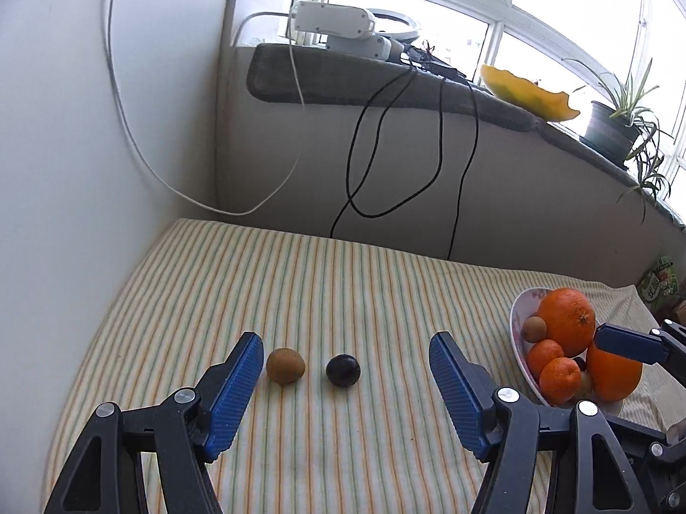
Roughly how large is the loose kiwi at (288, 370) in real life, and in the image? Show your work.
Physical size ≈ 2.6 cm
Edge pixels: (270, 352), (298, 380)
Size in pixels = sqrt((298 - 270)^2 + (380 - 352)^2) = 40 px
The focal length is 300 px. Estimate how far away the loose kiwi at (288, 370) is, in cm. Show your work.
Distance = focal length * physical size / size in pixels = 300 * 2.6 / 40 = 19.5 cm
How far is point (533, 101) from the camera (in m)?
0.352
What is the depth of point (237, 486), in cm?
12.7
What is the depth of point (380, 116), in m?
0.359
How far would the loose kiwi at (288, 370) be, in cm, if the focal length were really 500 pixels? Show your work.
Distance = focal length * physical size / size in pixels = 500 * 2.6 / 40 = 32.5 cm
